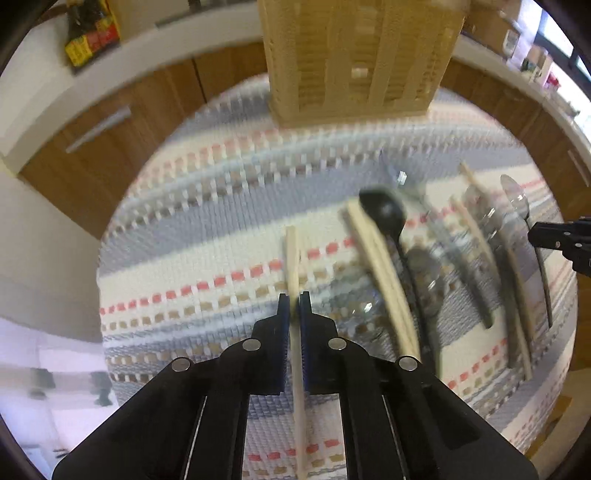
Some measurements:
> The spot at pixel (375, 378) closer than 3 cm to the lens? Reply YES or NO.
NO
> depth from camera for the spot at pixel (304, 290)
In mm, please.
Roughly 140 mm.
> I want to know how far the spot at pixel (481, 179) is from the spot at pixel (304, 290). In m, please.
I get 0.217 m.
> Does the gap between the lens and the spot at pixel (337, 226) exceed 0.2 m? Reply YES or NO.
NO
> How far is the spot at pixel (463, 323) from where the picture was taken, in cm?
It's 12.5 cm away.
